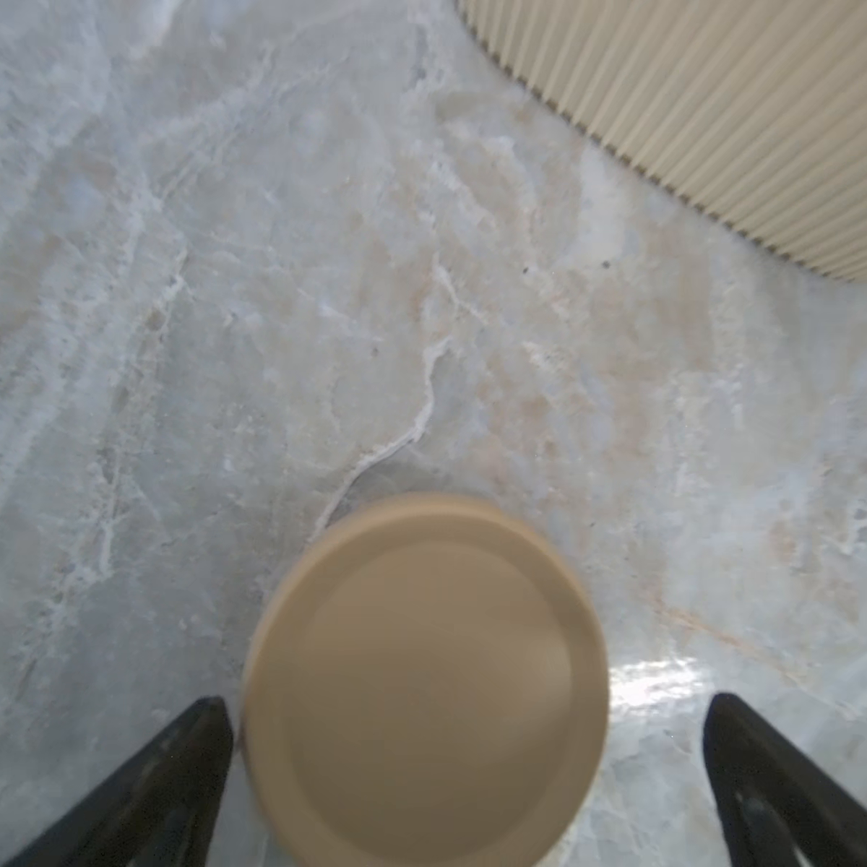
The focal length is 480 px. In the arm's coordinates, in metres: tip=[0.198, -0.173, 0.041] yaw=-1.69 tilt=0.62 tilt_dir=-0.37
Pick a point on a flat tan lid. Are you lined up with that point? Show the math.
Flat tan lid: at (430, 660)
Going straight down, the gripper lands at: (467, 716)
Error right in the image ≈ -0.008 m
Error up in the image ≈ 0.011 m
Image right, in the arm's axes = (cos(yaw), sin(yaw)) = (cos(-1.69), sin(-1.69)) = (-0.119, -0.993)
Image up, in the arm's axes = (-sin(yaw), cos(yaw)) = (0.993, -0.119)
Move = error right * image right + error up * image up = -0.008 * (-0.119, -0.993) + 0.011 * (0.993, -0.119) = (0.012, 0.007) m
New position = tip + move = (0.198, -0.173) + (0.012, 0.007) = (0.210, -0.166) m
Length of the move = sqrt(0.012^2 + 0.007^2) = 0.014 m
Lined up (within 0.02 m)? 0.014 < 0.02, so yes
